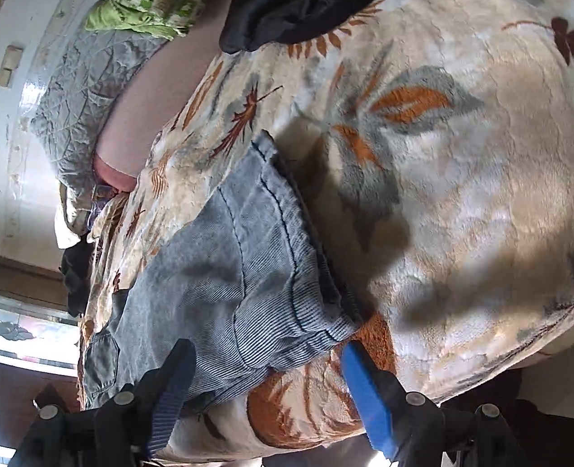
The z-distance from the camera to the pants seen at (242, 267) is 0.19 meters.
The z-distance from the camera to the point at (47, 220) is 1.02 meters.
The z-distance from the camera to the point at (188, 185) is 0.34 meters.
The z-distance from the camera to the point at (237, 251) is 0.21 meters.
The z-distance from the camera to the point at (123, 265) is 0.52 meters.
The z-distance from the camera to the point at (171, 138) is 0.53 meters.
